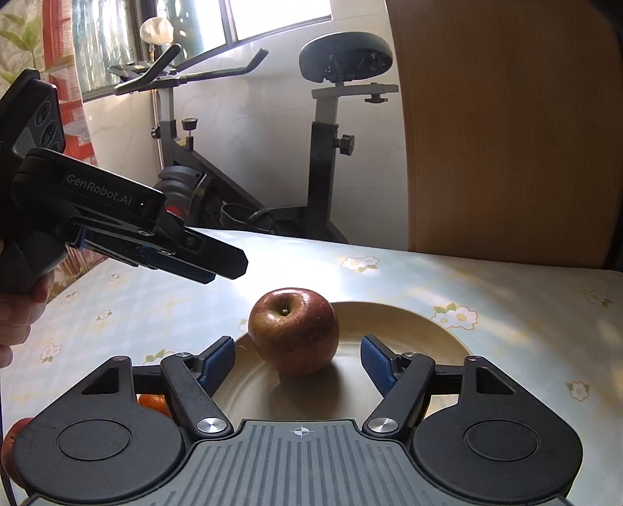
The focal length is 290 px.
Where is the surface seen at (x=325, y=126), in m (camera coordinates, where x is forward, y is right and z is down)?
(0.640, 0.067, -0.353)

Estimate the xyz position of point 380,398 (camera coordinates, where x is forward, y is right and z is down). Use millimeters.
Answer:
(183, 57, 87)

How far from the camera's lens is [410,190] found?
0.341m

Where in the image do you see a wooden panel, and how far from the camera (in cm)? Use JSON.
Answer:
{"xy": [506, 129], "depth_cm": 23.5}

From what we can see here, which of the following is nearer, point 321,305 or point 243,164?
point 321,305

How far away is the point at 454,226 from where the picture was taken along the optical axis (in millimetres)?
333

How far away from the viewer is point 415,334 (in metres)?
0.208

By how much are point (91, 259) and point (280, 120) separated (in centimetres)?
80.7

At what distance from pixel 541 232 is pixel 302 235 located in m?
0.650

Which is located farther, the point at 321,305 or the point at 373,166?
the point at 373,166

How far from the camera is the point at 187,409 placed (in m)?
0.064

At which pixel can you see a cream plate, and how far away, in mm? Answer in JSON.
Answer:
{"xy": [413, 331], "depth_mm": 209}

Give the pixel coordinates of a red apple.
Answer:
(8,448)

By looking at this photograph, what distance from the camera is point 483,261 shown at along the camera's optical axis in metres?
0.304

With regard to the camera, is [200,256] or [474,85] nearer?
[200,256]

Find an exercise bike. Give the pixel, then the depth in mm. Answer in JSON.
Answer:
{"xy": [323, 129], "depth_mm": 646}

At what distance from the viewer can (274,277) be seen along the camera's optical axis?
13.77 inches

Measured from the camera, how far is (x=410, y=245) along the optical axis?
1.252ft

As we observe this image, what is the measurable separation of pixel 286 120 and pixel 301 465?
3.561 feet

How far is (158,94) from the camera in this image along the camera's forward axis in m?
1.107

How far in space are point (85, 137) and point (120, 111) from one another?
0.472m
